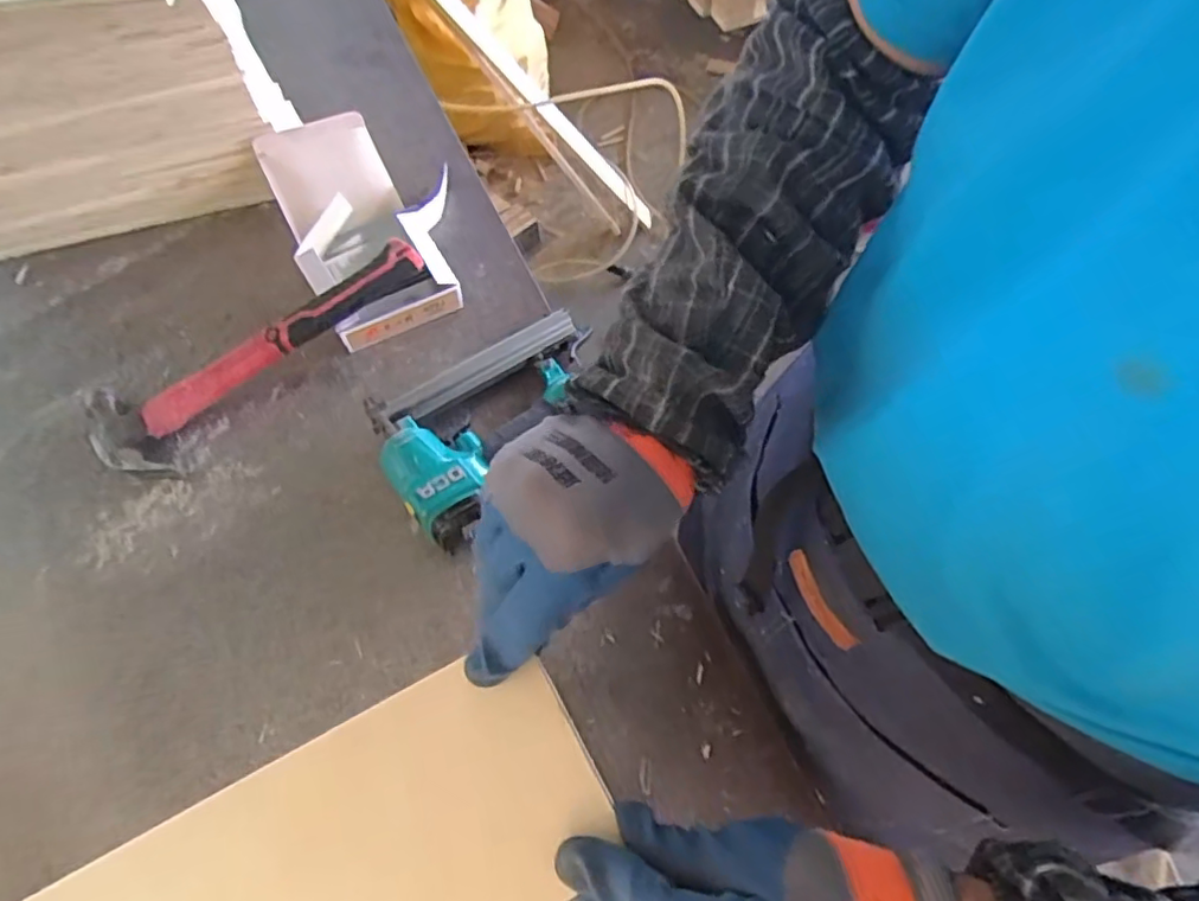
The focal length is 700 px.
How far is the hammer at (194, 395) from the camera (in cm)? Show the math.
Edge pixels: (90, 447), (429, 275)
Real span parallel to the image plane: about 35.8 cm
Apparent span = sqrt((429 - 90)^2 + (447 - 275)^2) = 380 px
Distance from the camera = focal length * real span / apparent span = 700 * 35.8 / 380 = 65.9 cm
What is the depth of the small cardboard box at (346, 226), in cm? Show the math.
Edge pixels: (335, 115), (413, 327)
Real span parallel to the image plane: about 23.9 cm
Apparent span = sqrt((413 - 335)^2 + (327 - 115)^2) = 226 px
Distance from the camera = focal length * real span / apparent span = 700 * 23.9 / 226 = 74.0 cm
